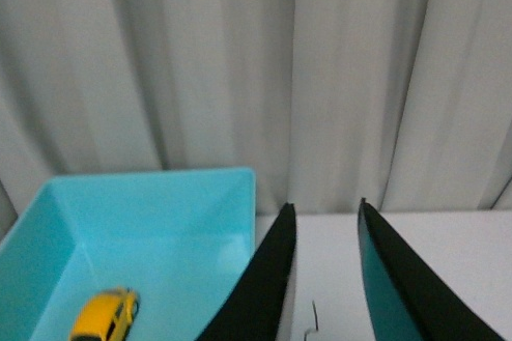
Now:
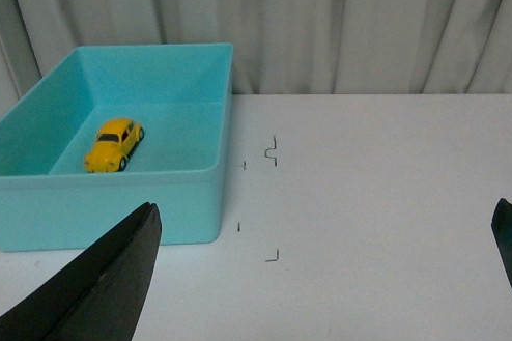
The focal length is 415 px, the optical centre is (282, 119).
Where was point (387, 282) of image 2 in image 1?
out of view
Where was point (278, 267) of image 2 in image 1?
out of view
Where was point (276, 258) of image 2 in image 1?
out of view
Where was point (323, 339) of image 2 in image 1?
out of view
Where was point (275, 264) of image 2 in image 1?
out of view
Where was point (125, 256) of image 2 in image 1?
on the gripper
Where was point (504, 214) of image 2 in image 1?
on the gripper
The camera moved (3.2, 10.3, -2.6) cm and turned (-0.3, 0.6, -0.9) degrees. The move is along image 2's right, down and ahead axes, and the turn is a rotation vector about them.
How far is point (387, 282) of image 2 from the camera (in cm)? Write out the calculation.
Match in image 1: out of view, so can't triangulate
Depth ≈ 38.9 cm
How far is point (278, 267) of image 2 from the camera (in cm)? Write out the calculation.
Match in image 1: out of view, so can't triangulate
Depth ≈ 40.1 cm
